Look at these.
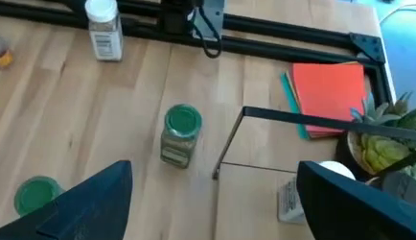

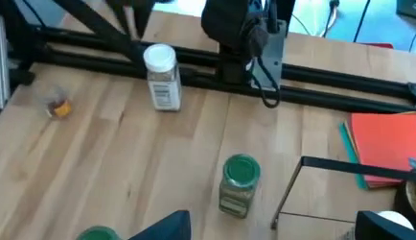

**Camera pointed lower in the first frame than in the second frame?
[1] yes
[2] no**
[1]

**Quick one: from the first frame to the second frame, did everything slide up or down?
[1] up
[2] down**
[2]

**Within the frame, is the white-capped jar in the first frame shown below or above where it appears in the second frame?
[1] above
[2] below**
[1]

